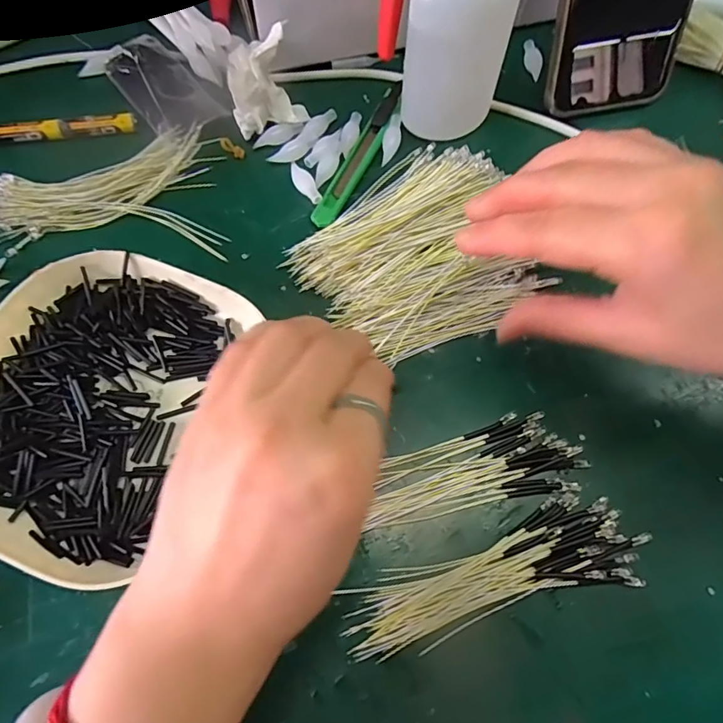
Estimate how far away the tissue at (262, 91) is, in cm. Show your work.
Edges: (276, 22), (292, 123)
Real size parallel to the image plane ~ 5.9 cm
Size in the image = sqrt((292 - 276)**2 + (123 - 22)**2) = 102 px
Focal length ~ 490 px
Distance = focal length * real size / size in the image = 490 * 5.9 / 102 = 28.3 cm
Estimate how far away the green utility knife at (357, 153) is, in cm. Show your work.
Edges: (401, 87), (316, 227)
Real size parallel to the image plane ~ 9.8 cm
Size in the image = sqrt((401 - 316)**2 + (227 - 87)**2) = 164 px
Distance = focal length * real size / size in the image = 490 * 9.8 / 164 = 29.3 cm
